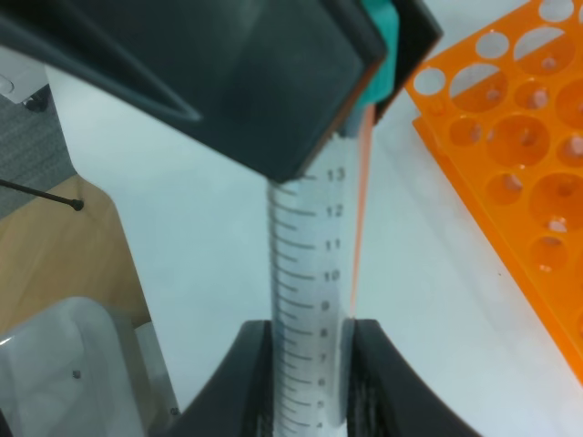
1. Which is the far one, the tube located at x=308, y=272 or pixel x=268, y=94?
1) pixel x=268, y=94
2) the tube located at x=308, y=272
2)
